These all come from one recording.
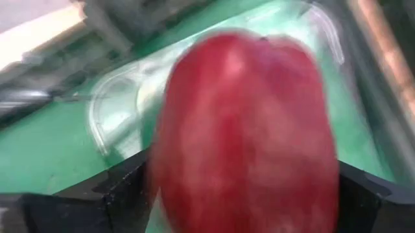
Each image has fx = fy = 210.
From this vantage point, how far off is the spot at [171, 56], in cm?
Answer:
11.0 centimeters
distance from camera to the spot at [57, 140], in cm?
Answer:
10.5 centimeters
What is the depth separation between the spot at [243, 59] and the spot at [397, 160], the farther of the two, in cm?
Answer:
6.2 centimeters
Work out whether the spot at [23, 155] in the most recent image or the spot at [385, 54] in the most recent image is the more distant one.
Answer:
the spot at [385, 54] in the most recent image
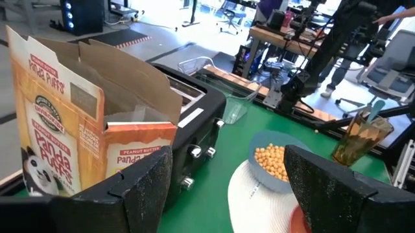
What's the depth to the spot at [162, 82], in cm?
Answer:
20.4 centimeters
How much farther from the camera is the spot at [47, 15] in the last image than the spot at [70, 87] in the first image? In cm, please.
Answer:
317.6 centimeters
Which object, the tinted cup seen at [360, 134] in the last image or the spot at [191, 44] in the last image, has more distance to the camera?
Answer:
the spot at [191, 44] in the last image
